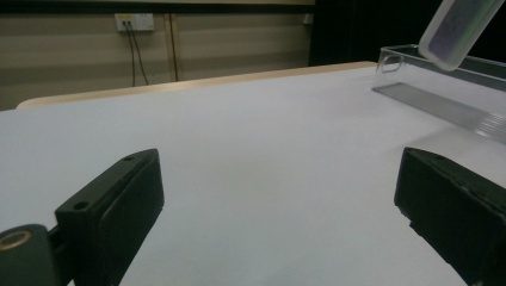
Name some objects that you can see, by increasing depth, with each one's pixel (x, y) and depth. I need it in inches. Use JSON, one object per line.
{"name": "clear plastic tray", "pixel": [473, 95], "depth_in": 13.1}
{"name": "white wall socket", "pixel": [137, 22], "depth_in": 48.4}

